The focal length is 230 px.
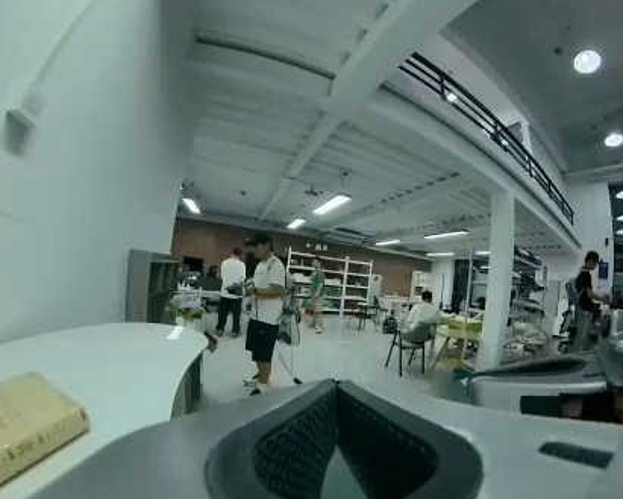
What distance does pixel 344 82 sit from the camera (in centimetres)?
142.8

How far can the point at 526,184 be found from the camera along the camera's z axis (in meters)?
2.461

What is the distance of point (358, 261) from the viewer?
515.7 centimetres

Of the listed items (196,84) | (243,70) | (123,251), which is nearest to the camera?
(123,251)

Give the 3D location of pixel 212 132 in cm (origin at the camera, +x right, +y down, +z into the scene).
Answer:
(-124.3, -147.2, 263.8)

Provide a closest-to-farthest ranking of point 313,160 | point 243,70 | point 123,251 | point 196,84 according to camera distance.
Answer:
1. point 123,251
2. point 243,70
3. point 196,84
4. point 313,160

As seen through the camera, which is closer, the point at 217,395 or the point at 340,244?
the point at 217,395

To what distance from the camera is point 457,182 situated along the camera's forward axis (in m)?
2.772

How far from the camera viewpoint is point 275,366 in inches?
107.88

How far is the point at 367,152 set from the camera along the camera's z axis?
2.744 meters

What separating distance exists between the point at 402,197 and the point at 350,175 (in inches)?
42.17

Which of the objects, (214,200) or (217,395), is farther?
(214,200)

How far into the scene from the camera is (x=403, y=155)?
263.4 centimetres

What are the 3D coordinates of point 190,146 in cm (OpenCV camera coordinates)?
(-122.7, -105.0, 210.4)

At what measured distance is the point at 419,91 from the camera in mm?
1715

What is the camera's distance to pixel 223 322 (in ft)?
12.292

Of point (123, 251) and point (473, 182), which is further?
point (473, 182)

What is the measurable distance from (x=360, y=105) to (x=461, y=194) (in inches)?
107.66

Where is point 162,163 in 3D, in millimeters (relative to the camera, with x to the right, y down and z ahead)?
(-1090, -644, 1495)

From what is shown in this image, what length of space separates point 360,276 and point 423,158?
10.369 feet

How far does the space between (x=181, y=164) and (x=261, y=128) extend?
3.432 feet

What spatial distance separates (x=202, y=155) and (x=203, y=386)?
121.89 inches

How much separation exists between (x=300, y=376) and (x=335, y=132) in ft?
9.499
